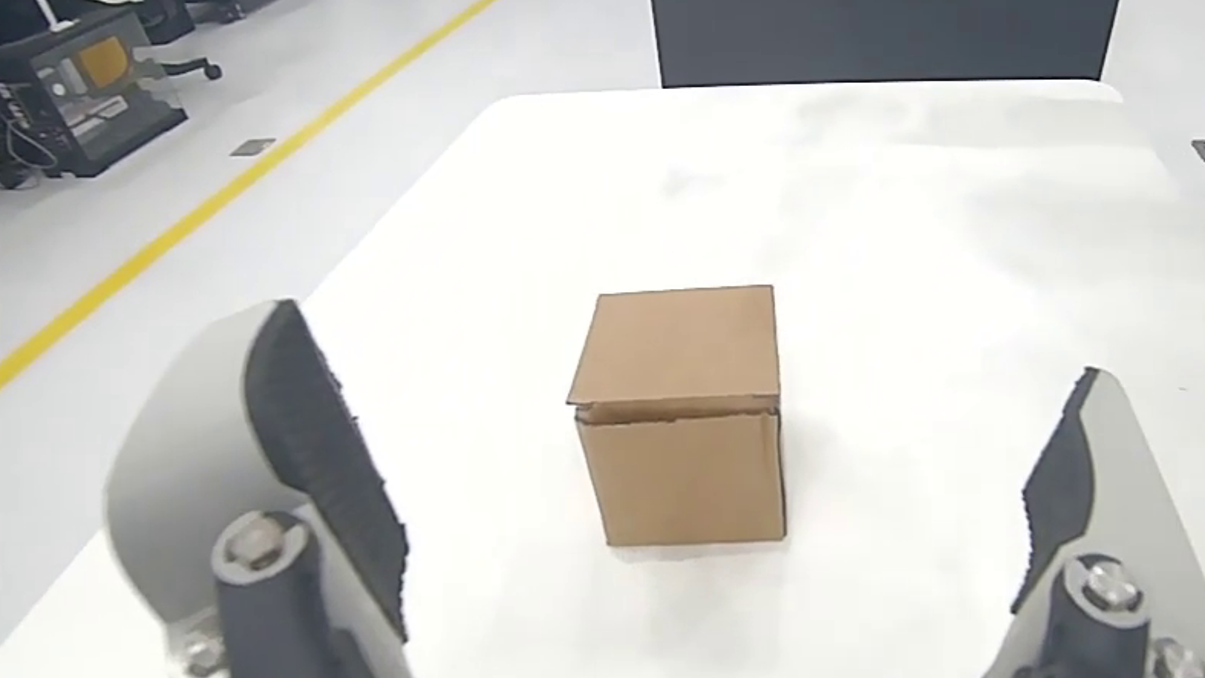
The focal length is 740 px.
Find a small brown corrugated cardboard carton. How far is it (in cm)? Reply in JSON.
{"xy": [674, 395], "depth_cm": 27.6}
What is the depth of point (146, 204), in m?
2.24
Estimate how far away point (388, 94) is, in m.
2.75
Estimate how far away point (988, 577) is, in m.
0.29
